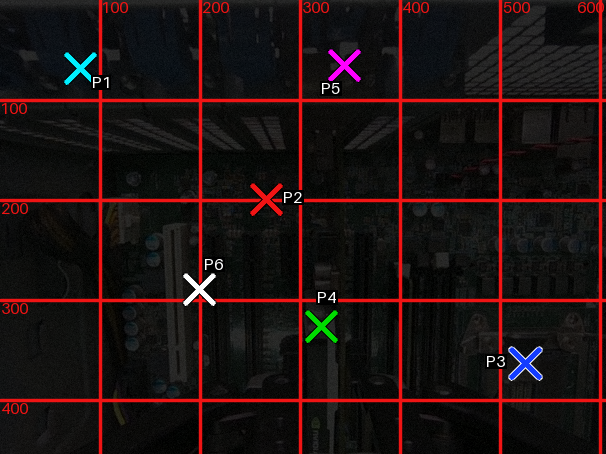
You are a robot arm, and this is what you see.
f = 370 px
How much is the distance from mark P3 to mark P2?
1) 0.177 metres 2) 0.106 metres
1)

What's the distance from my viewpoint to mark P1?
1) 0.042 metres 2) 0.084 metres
2)

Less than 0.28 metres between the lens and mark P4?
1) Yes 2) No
1)

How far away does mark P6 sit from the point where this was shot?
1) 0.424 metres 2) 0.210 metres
2)

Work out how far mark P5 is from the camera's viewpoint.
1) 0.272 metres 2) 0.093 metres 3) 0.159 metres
2)

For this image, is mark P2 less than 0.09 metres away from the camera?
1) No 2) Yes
1)

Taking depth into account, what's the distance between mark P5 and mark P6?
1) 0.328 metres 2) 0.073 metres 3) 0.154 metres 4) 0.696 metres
3)

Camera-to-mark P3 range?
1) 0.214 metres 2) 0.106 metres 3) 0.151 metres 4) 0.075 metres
1)

